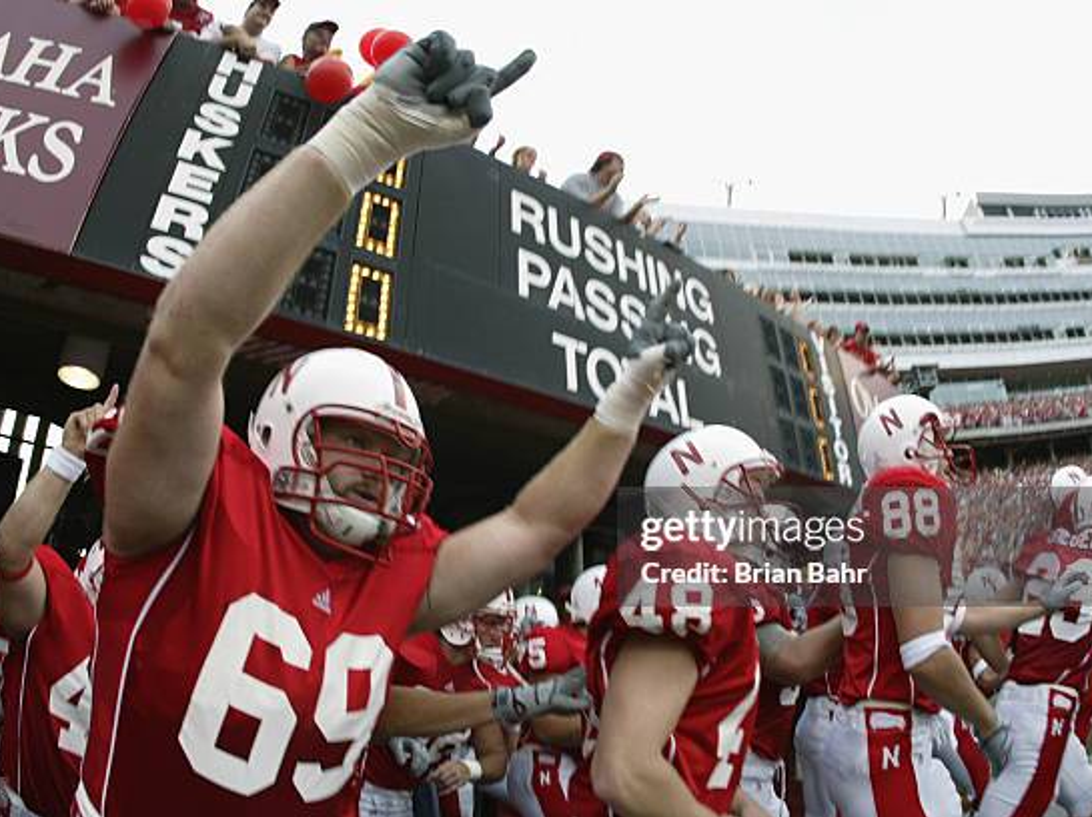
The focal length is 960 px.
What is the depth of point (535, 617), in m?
6.242
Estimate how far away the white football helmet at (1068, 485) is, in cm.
444.1
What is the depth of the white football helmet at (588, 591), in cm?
534.0
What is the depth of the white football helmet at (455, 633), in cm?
441.4
